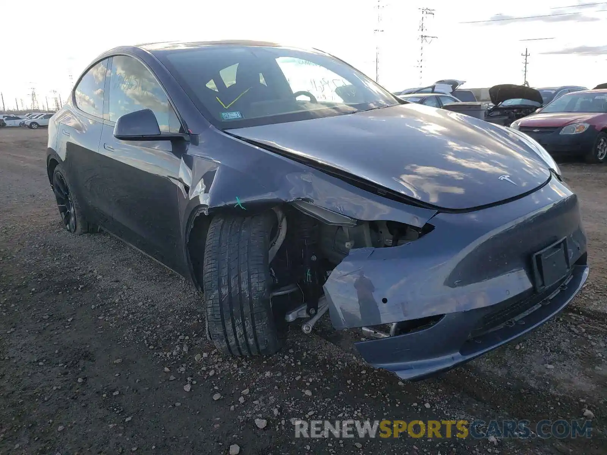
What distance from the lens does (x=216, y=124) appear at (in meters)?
2.40

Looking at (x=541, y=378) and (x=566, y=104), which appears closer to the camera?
(x=541, y=378)

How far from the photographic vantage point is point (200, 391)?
7.18 ft

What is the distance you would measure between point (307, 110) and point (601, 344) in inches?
79.6

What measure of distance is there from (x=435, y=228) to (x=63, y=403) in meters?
1.87

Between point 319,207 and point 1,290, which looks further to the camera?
point 1,290

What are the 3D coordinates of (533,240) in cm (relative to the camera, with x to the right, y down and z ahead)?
(91, 5, 182)

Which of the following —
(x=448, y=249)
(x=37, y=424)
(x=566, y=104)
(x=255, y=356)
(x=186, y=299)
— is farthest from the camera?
(x=566, y=104)

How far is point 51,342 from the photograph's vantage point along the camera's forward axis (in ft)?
8.86

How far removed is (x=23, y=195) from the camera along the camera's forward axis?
22.6ft

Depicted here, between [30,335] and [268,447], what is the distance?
1810 millimetres

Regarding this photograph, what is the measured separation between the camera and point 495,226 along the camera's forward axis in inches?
68.3

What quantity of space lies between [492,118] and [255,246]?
10300 mm

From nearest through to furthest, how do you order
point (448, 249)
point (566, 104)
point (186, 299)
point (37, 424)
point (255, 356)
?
1. point (448, 249)
2. point (37, 424)
3. point (255, 356)
4. point (186, 299)
5. point (566, 104)

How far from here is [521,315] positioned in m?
1.92

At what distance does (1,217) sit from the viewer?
5559mm

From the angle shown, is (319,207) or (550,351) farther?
(550,351)

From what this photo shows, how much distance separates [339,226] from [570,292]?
1093mm

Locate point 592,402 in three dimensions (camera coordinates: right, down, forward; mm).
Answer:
(1242, 751, 1974)

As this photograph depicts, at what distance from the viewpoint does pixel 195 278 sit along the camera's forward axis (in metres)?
2.56

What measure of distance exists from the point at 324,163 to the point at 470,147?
2.55ft

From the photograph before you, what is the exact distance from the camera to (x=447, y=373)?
7.26 feet

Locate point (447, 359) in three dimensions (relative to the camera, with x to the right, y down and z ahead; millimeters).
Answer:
(542, 498, 1733)
